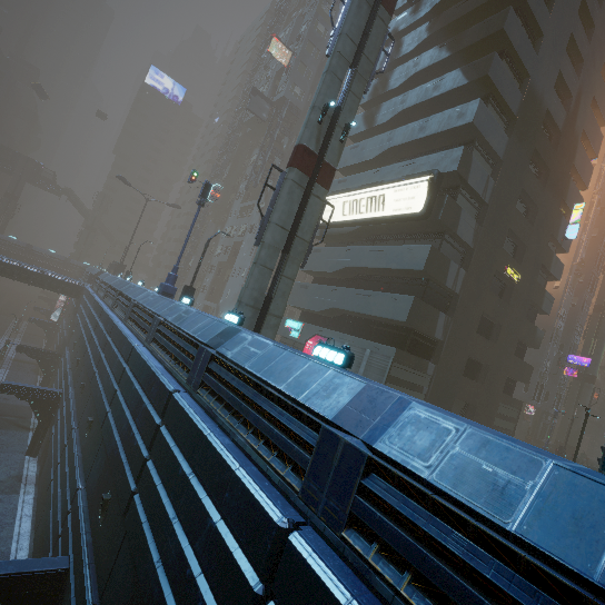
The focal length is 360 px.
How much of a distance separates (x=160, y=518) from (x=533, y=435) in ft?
159

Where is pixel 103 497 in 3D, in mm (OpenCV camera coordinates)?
(-6312, 6236, 11292)

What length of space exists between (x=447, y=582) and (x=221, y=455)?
4405 mm

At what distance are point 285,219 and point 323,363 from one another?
9.37 meters

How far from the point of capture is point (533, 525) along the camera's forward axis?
3.23 metres

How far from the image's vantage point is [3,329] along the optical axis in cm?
5775

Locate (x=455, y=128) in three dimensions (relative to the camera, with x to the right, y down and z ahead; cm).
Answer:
(906, -1025, 2118)

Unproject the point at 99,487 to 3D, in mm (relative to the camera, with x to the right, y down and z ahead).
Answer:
(-7214, 6616, 12640)

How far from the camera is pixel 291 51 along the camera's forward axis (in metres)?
46.0

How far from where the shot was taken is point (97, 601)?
9.50 meters

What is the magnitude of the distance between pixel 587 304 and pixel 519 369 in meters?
25.0

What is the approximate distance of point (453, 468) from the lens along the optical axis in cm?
403

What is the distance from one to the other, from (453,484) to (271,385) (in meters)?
4.00

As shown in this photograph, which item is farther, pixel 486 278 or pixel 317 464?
pixel 486 278

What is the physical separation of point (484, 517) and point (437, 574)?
0.78m

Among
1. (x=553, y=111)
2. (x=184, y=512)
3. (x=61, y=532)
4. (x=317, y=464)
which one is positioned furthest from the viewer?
(x=553, y=111)

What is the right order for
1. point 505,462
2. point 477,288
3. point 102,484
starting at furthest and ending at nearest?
point 477,288 > point 102,484 > point 505,462

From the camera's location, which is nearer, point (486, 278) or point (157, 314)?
point (157, 314)

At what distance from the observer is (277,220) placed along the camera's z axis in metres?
15.0

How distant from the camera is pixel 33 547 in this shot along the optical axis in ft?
58.1

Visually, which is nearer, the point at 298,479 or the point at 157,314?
the point at 298,479

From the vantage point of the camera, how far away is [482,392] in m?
24.4

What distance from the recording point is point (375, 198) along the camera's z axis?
2358 centimetres
